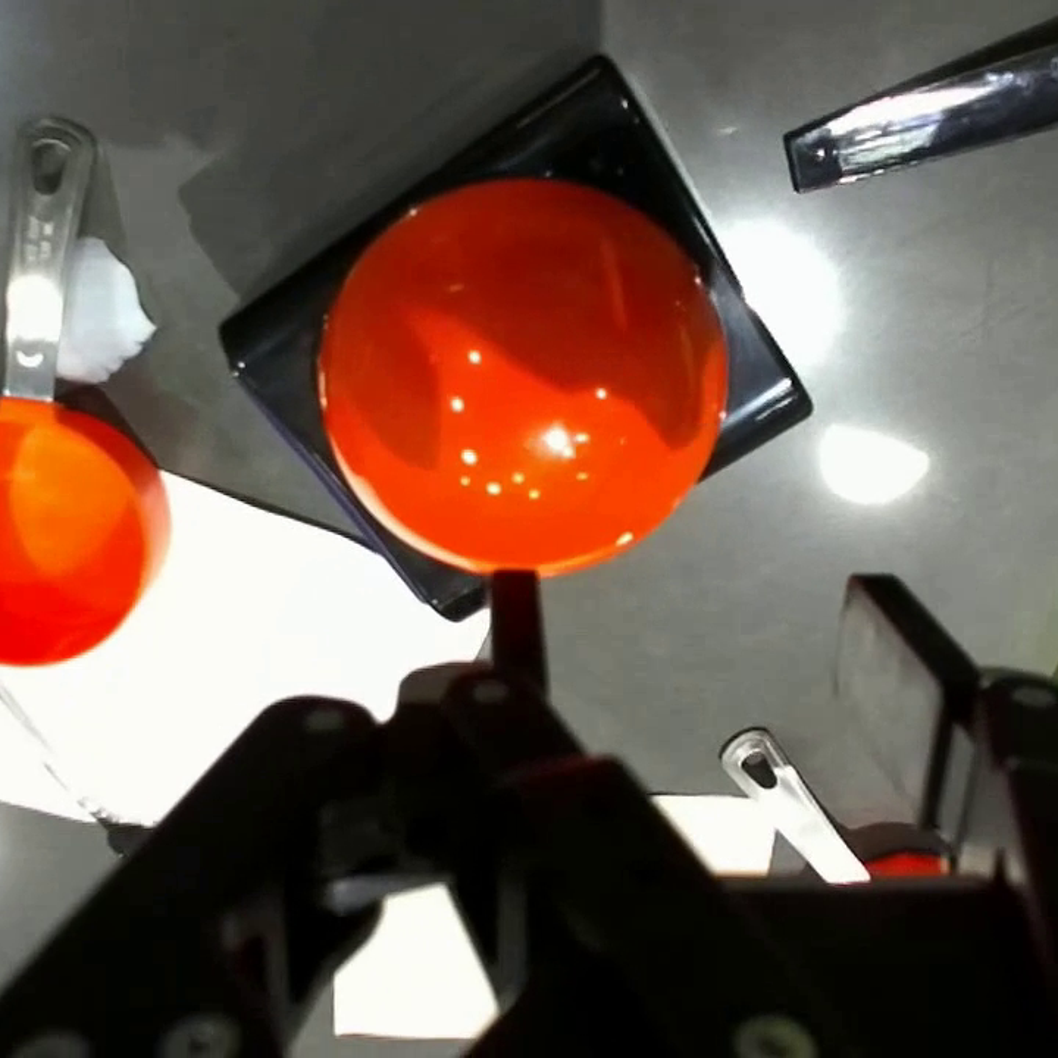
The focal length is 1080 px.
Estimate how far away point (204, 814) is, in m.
0.101
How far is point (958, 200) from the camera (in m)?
0.303
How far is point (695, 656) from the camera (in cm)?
37.0
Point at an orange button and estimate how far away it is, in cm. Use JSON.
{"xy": [525, 376], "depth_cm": 21.0}
